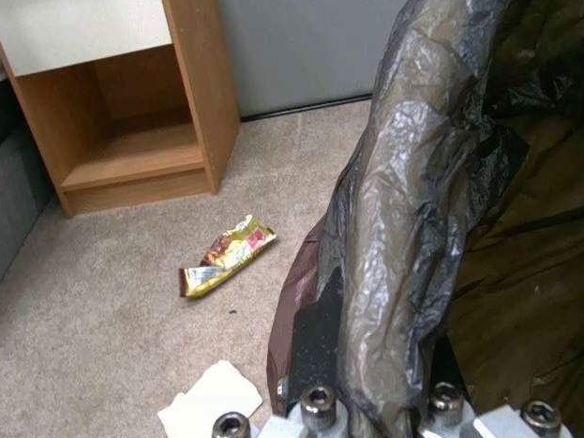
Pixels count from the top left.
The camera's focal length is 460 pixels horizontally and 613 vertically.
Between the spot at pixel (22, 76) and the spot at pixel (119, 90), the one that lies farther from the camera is the spot at pixel (119, 90).
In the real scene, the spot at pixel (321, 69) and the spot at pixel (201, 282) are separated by 535 millimetres, point to point.
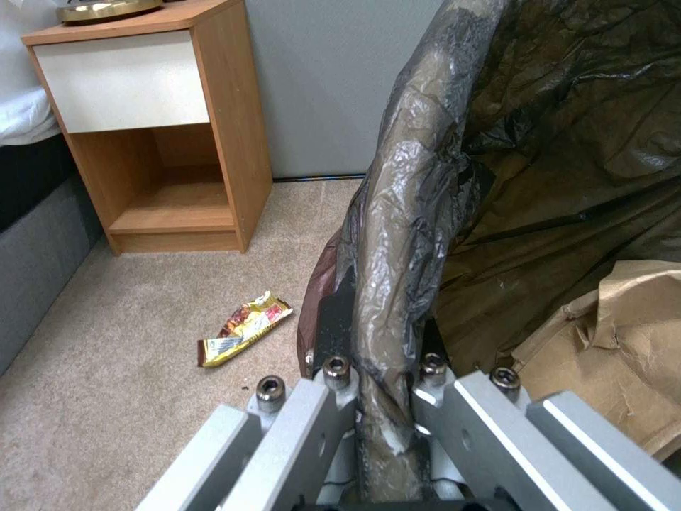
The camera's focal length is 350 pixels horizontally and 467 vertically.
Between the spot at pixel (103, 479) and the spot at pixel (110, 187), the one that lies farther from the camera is the spot at pixel (110, 187).
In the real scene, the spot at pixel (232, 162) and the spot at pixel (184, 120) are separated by 117 millimetres, point to point.
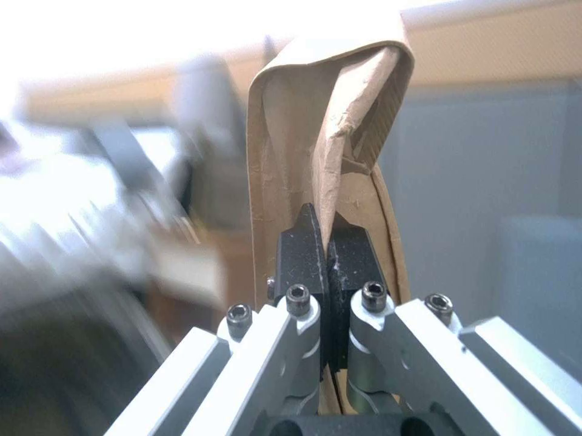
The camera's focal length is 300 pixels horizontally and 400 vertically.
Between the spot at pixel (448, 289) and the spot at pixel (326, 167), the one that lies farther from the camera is the spot at pixel (448, 289).
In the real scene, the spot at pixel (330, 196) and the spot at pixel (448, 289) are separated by 929 millimetres, point to point.
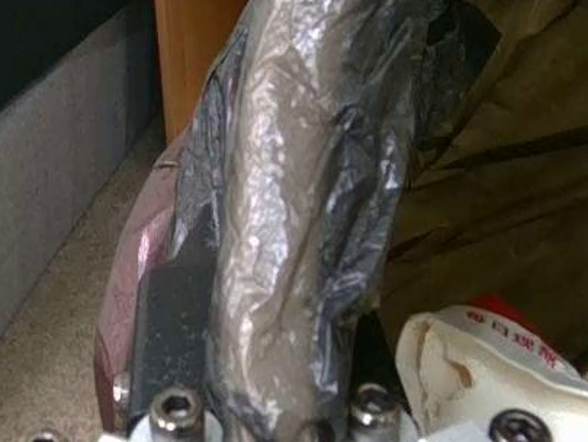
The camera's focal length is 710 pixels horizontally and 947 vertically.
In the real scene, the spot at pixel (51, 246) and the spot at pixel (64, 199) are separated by 39 millimetres, point to point.
